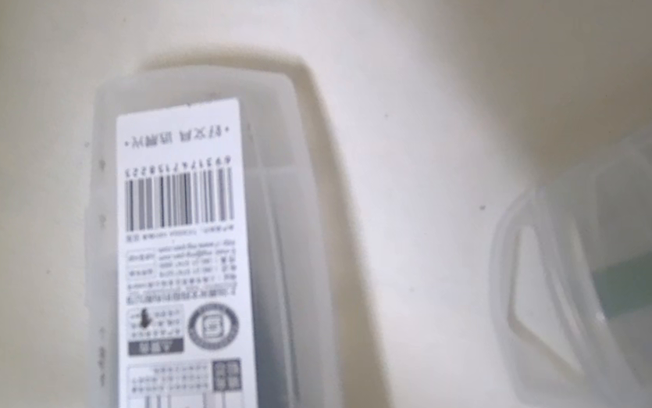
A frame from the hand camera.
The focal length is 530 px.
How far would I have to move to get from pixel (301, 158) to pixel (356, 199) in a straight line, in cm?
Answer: 1.4 cm
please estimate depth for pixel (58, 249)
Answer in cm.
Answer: 10.2 cm
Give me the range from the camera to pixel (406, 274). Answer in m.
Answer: 0.105 m
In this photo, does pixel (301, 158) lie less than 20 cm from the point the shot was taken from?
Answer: yes
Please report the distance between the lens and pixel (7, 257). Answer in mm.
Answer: 101 mm
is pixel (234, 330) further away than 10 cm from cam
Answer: no
